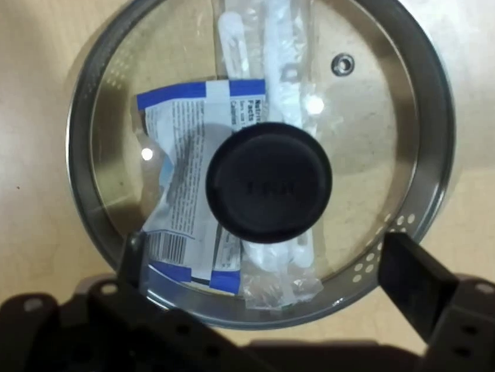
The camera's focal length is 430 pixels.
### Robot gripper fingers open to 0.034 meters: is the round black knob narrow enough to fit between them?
No

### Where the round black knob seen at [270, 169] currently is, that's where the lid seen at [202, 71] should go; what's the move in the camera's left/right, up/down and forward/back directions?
Right 0.025 meters / down 0.063 meters / back 0.071 meters

